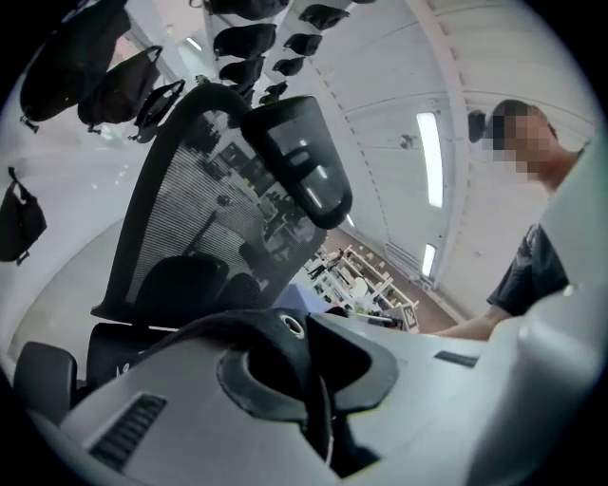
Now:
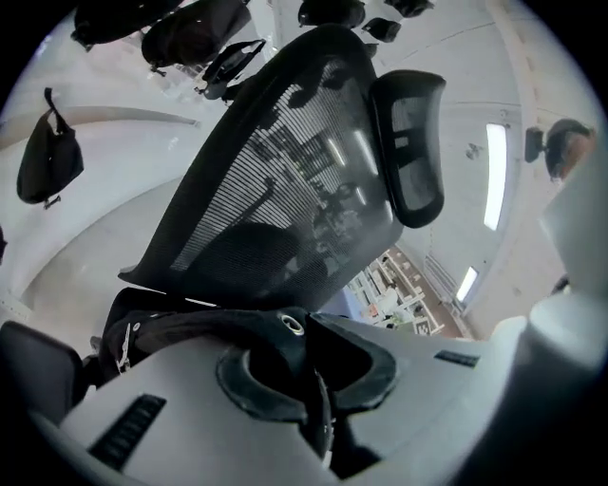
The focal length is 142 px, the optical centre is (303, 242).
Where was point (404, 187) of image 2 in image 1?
[309, 197]
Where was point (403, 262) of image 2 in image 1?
[366, 253]
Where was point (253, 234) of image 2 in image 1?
[176, 265]
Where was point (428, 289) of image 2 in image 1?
[395, 272]
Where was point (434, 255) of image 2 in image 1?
[393, 241]
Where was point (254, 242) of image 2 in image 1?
[179, 271]
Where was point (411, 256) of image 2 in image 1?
[373, 246]
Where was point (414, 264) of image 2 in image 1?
[377, 253]
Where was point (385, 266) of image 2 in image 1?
[350, 261]
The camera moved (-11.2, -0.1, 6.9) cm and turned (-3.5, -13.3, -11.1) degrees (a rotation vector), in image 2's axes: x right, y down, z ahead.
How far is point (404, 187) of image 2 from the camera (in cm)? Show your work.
Match in image 1: (309, 197)
Lens distortion: too large to triangulate
Estimated depth: about 27.3 cm
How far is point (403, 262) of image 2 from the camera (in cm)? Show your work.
Match in image 1: (366, 253)
Lens distortion: too large to triangulate
Estimated depth: about 418.3 cm
